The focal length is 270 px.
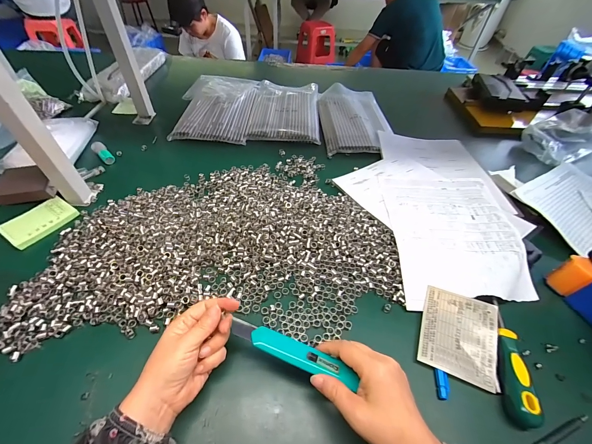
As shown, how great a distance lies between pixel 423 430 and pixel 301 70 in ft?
3.627

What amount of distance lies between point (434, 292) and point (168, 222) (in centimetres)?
42.7

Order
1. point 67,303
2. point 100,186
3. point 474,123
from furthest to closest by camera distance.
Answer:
point 474,123
point 100,186
point 67,303

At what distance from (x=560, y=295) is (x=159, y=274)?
0.601 metres

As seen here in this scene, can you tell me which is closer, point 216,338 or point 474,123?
point 216,338

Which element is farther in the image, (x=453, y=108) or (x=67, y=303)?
(x=453, y=108)

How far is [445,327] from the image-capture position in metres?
0.361

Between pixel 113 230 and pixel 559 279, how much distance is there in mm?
701

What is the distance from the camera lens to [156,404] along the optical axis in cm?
25.0

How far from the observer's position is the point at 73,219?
47.0cm

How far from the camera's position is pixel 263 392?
0.315 metres

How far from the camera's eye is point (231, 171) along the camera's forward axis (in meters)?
0.578

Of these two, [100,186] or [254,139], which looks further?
[254,139]

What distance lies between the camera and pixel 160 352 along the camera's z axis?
27.4 cm

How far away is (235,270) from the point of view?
412 mm

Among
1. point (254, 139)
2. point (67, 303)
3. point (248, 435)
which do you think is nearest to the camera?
point (248, 435)

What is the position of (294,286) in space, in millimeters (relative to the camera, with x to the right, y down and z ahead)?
(-2, 95, 399)

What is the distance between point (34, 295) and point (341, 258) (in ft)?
1.435

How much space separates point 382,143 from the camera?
26.04 inches

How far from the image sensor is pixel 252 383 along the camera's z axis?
322 millimetres

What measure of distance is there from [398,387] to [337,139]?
0.551m

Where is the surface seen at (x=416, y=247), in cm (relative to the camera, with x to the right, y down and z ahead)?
(19.5, 4.1, 43.8)

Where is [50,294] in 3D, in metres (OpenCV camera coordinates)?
(-0.338, 0.099, 0.373)
